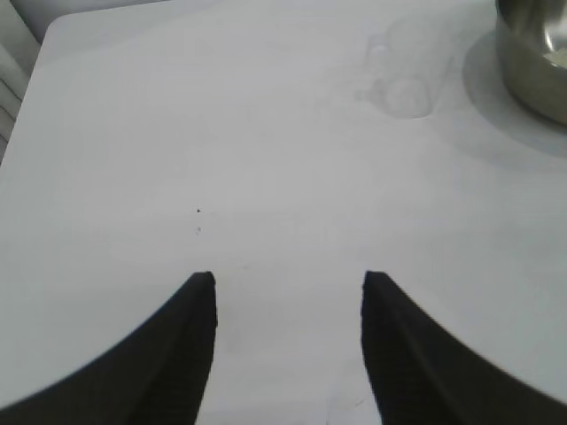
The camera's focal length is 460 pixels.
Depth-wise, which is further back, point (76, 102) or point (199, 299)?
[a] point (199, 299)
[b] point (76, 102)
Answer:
b
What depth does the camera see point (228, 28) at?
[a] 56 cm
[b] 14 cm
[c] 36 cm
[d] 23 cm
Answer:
a
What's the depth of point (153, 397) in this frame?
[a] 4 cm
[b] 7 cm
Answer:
b
